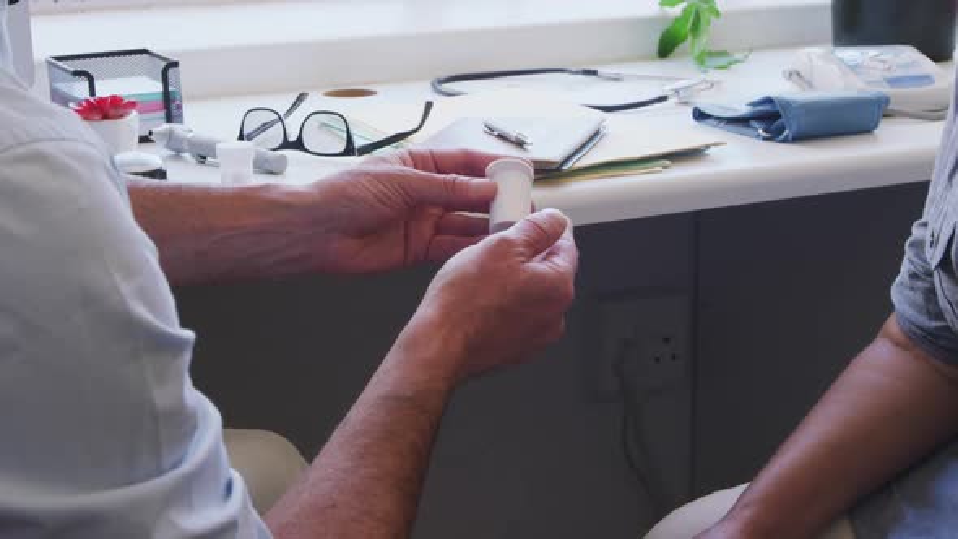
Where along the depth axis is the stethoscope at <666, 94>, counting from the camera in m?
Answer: 1.9 m
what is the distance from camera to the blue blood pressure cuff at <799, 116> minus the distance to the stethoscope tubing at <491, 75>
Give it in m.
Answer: -0.3 m
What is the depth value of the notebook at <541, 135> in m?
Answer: 1.7 m
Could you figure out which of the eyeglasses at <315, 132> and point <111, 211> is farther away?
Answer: the eyeglasses at <315, 132>
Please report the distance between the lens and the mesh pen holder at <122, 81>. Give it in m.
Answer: 1.8 m
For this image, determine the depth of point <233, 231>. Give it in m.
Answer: 1.6 m
